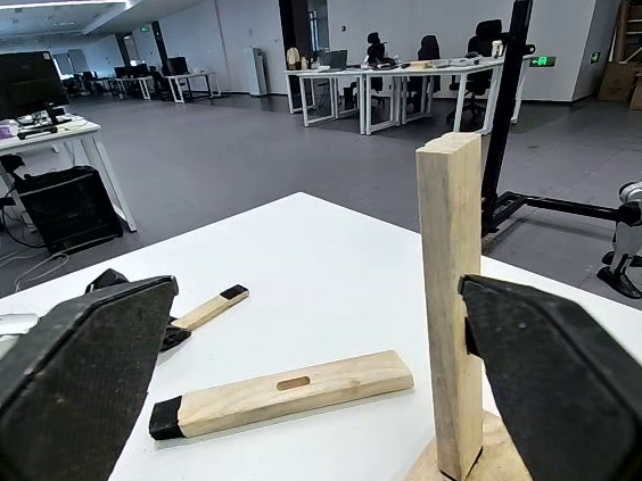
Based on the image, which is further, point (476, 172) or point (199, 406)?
point (199, 406)

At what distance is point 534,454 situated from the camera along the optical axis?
6.4 cm

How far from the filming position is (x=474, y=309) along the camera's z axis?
0.286 ft

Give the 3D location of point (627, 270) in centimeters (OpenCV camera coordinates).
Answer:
(139.1, 13.5, 156.0)

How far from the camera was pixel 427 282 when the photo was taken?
7.45 inches

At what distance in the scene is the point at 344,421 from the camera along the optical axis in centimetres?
29.9

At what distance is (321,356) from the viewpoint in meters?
0.367

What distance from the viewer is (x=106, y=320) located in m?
0.068

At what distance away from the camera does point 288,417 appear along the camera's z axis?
306 mm

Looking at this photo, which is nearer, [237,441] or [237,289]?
[237,441]

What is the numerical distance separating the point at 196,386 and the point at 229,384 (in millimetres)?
52

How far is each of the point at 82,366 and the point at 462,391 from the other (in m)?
0.206

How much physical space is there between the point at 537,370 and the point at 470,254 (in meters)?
0.130

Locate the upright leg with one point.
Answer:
(452, 301)

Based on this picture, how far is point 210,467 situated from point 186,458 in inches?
0.99

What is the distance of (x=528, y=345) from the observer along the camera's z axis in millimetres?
66

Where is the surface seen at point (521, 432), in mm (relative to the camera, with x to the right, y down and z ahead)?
(41, 39, 68)

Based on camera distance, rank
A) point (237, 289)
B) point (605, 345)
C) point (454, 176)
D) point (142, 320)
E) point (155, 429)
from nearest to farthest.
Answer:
point (605, 345)
point (142, 320)
point (454, 176)
point (155, 429)
point (237, 289)
